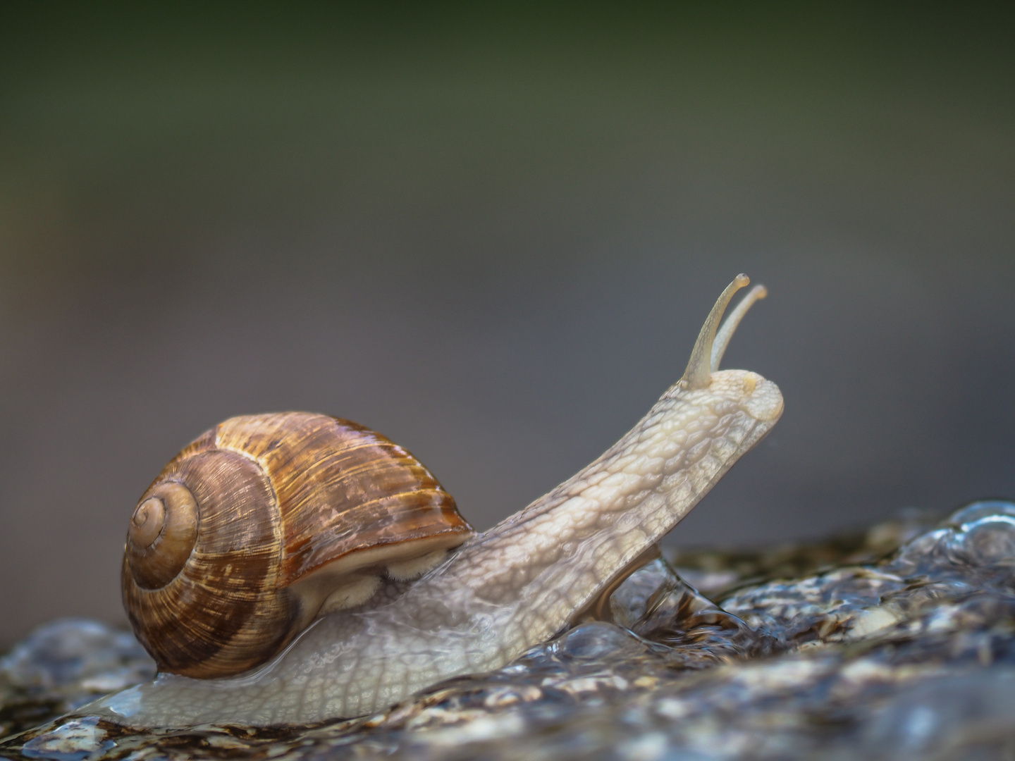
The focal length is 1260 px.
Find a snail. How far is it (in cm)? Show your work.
Pixel: (397, 559)
Edges: (77, 712), (777, 417)
Apparent size = sqrt((777 - 77)^2 + (712 - 417)^2) = 760 px
Real size: about 8.6 cm
Distance from the camera = focal length * real size / apparent size = 1260 * 8.6 / 760 = 14.3 cm
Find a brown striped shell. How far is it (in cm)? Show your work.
Pixel: (274, 537)
Edges: (125, 601), (426, 470)
Apparent size = sqrt((426 - 125)^2 + (601 - 470)^2) = 328 px
Real size: about 3.7 cm
Distance from the camera = focal length * real size / apparent size = 1260 * 3.7 / 328 = 14.2 cm
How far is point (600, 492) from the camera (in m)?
0.149
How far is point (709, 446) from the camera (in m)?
0.149
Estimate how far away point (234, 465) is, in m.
0.143
